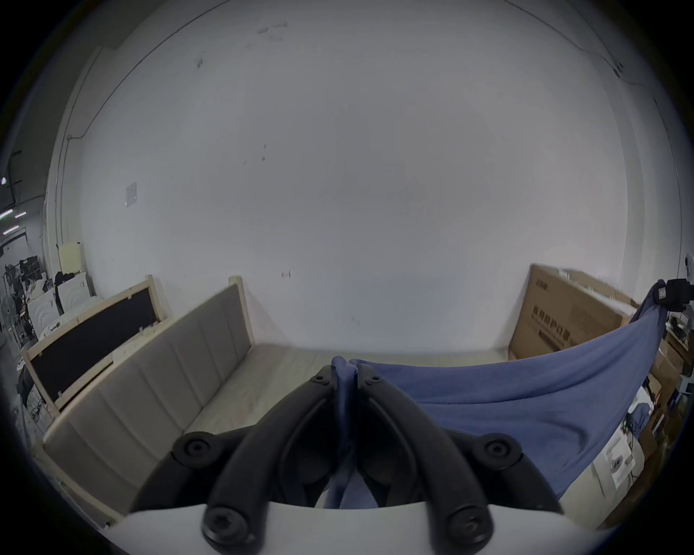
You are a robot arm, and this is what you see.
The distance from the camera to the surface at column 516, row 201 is 70.4 cm.
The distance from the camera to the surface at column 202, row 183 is 82.8 cm.
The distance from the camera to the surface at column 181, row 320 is 58.0 cm.
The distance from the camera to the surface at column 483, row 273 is 83.9 cm.
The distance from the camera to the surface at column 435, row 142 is 68.6 cm.
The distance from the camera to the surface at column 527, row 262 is 78.5 cm.
